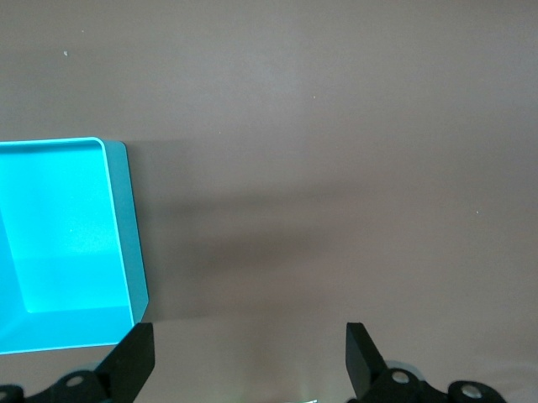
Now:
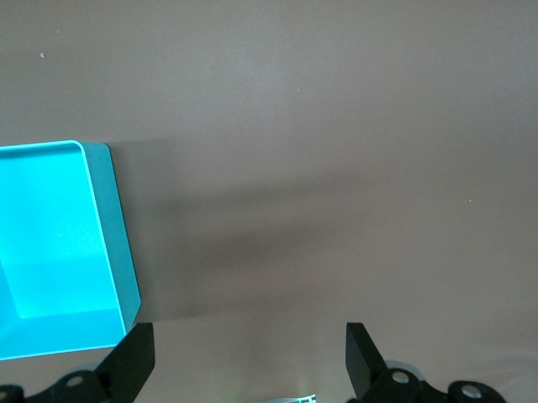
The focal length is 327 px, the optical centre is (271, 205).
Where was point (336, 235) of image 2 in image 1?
[345, 241]
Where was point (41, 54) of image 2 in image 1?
[65, 53]
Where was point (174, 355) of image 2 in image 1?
[179, 355]
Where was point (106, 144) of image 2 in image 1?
[123, 143]
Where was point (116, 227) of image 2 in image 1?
[129, 225]
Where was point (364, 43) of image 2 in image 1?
[380, 54]
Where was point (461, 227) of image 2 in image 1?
[467, 238]
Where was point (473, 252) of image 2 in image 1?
[478, 262]
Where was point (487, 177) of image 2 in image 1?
[494, 189]
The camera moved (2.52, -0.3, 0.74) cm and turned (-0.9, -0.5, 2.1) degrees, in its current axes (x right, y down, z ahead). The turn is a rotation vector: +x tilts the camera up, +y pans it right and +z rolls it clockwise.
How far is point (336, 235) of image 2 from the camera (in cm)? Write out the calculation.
Match in image 1: (345, 241)
Lens distortion: small
With the camera's turn undone = (345, 241) rotated by (0.9, 0.5, -2.1) degrees = (349, 233)
Disparity in x = 349 − 336 = 13 px
Pixels from centre = 349 − 271 = 78 px
Depth = (focal length × move right − pixels from centre × move ahead) / disparity = (327 × 2.52 − 78 × 0.74) / 13 = (824.04 − 57.72) / 13 = 766.32 / 13 = 58.9 cm
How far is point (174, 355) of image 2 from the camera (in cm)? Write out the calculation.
Match in image 1: (179, 355)
Lens distortion: small
With the camera's turn undone = (179, 355) rotated by (0.9, 0.5, -2.1) degrees = (188, 352)
Disparity in x = 188 − 174 = 14 px
Pixels from centre = 188 − 271 = -83 px
Depth = (focal length × move right − pixels from centre × move ahead) / disparity = (327 × 2.52 − (-83) × 0.74) / 14 = (824.04 − (-61.42)) / 14 = 885.46 / 14 = 63.2 cm
